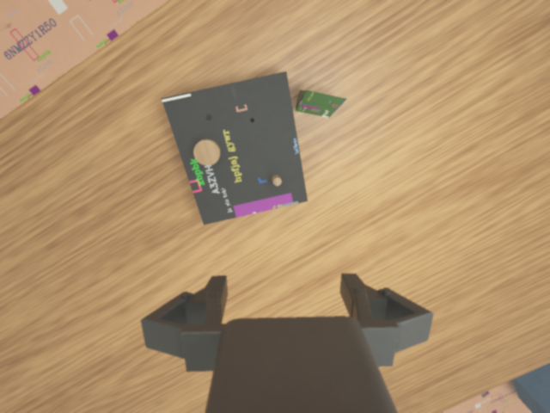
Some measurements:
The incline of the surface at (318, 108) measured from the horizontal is 63°.
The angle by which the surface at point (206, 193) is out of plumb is 90°.
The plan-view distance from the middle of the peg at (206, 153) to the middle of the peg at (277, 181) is 85mm.
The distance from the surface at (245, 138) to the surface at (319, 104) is 90mm.
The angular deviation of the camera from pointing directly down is 23°.
